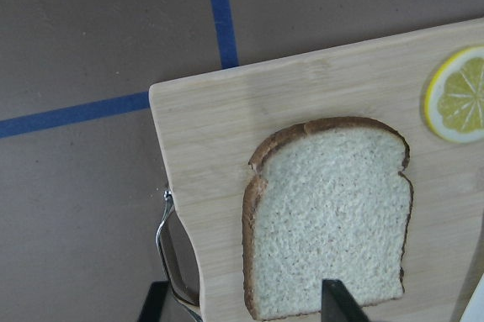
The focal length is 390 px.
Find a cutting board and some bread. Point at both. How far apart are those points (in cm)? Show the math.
Cutting board: at (213, 117), depth ≈ 22.1 cm
Bread: at (327, 201), depth ≈ 23.6 cm
Gap across the image ≈ 8.5 cm
Depth gap = 23.6 - 22.1 = 1.5 cm
Total distance = √(gap across the image² + depth gap²) = √(8.5² + 1.5²) = 8.6 cm
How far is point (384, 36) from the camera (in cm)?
22.9
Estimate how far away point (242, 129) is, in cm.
22.6
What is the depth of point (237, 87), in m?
0.22
